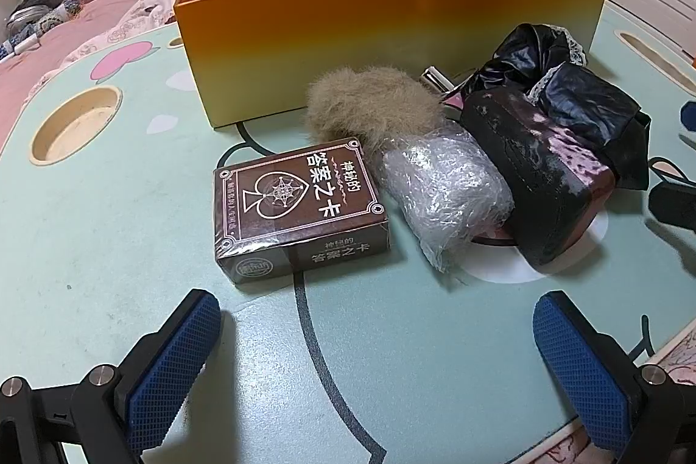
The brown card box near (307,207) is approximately 5.4 cm in width.
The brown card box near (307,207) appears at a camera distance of 11.7 cm.
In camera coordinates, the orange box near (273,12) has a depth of 13.9 cm.
